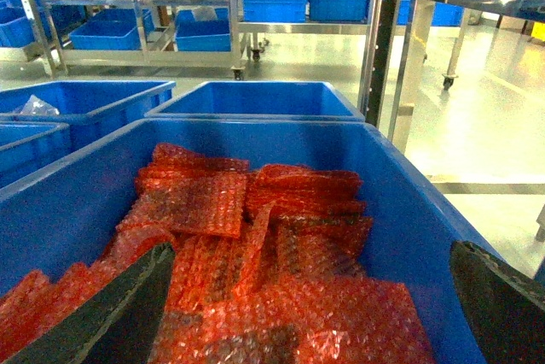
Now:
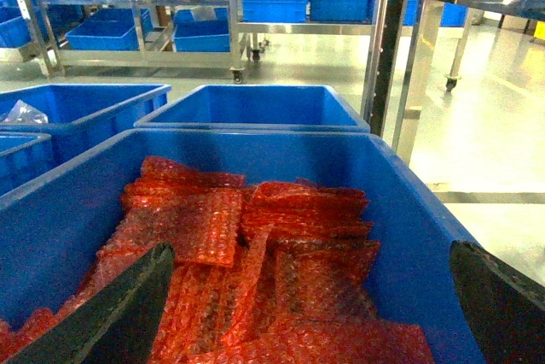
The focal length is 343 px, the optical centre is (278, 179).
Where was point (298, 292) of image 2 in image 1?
[297, 261]
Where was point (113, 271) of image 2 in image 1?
[133, 240]
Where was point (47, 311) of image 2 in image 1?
[81, 265]
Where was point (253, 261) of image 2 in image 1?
[257, 231]
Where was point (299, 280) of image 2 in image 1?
[299, 251]
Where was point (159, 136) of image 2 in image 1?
[168, 125]
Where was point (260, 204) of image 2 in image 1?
[263, 185]
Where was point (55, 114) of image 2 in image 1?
[64, 109]
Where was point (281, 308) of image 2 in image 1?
[283, 271]
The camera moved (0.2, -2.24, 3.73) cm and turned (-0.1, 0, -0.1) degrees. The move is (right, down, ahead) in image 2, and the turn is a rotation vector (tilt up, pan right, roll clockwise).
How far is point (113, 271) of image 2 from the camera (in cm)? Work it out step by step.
In image 1: (133, 240)
Lens distortion: small
Corrected for the turn = (133, 240) rotated by (0.1, 0, 0.1) degrees = (133, 239)
Disparity in y = 239 − 271 = -32 px
Pixels from centre = 239 − 179 = 60 px
Depth = (focal length × move down − pixels from centre × move ahead) / disparity = (343 × (-2.24) − 60 × 3.73) / (-32) = (-768.32 − 223.8) / (-32) = -992.12 / (-32) = 31.0 cm
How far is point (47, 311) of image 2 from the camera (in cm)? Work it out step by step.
In image 1: (81, 265)
Lens distortion: small
Corrected for the turn = (81, 265) rotated by (0.1, 0, 0.1) degrees = (81, 264)
Disparity in y = 264 − 311 = -47 px
Pixels from centre = 264 − 179 = 85 px
Depth = (focal length × move down − pixels from centre × move ahead) / disparity = (343 × (-2.24) − 85 × 3.73) / (-47) = (-768.32 − 317.05) / (-47) = -1085.37 / (-47) = 23.1 cm
